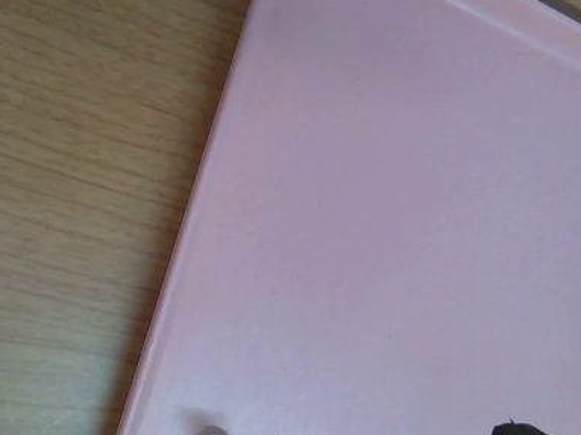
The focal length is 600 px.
Does the point at column 260, row 375 lie farther from the camera than the point at column 487, row 393? (yes/no)
Answer:
No
How far from the camera would you say the point at column 554, row 25 is? Roughly is fine.
Answer:
Approx. 214 millimetres
What's the distance between the point at column 487, row 393 and the point at column 554, row 25? Roughly is fine.
Answer:
Approx. 140 millimetres
Next, the distance between the point at column 516, row 326 and the point at column 258, row 103. Roughly is fine.
Answer:
Approx. 141 millimetres
Work out how far the point at column 222, row 403 is from the camera's viewpoint. Roughly is fine.
Answer:
Approx. 198 millimetres
Give the depth of the point at column 46, row 35 relative to the camera. Roughly is fine.
Answer:
Approx. 159 millimetres
the point at column 258, row 103 or the point at column 516, row 326 nearer to camera
Answer:
The point at column 258, row 103
